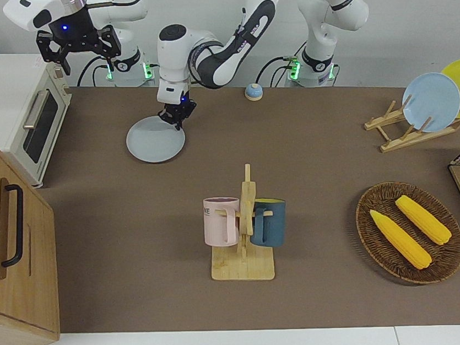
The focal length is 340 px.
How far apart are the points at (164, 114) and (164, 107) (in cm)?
2.3
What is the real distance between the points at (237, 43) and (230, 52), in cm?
2.7
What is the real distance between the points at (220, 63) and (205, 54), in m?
0.05
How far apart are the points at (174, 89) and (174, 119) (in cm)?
15.5
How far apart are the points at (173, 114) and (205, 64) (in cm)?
25.7
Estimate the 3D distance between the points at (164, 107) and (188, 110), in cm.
8.4
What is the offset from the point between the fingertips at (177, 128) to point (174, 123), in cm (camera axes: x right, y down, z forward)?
-0.5, -1.2, -3.7
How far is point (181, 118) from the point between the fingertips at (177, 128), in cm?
5.3
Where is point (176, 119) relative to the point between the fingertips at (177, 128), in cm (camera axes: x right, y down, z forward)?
0.2, -2.5, -5.4
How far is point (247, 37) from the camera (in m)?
0.84
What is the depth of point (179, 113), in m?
1.07
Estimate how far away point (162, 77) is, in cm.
92.2
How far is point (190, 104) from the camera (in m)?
1.08
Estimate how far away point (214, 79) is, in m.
0.86
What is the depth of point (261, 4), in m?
0.82
